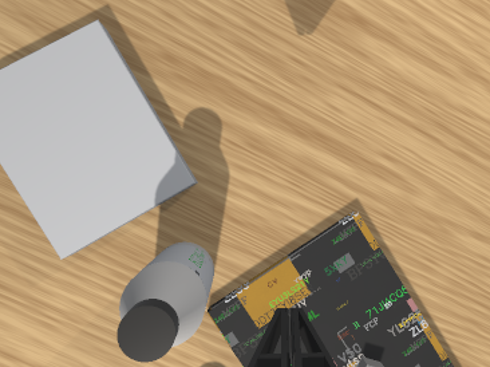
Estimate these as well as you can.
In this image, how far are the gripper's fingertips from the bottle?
95 mm in a straight line.
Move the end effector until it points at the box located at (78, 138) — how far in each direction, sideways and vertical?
It needs 167 mm to the left and 34 mm up.
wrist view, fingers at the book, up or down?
Direction: down.
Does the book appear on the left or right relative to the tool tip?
Right.
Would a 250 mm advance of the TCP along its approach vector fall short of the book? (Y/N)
N
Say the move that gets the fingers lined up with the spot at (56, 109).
Move 183 mm to the left and 57 mm up to align with the spot at (56, 109).
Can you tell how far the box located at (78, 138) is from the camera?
Somewhere near 325 mm.
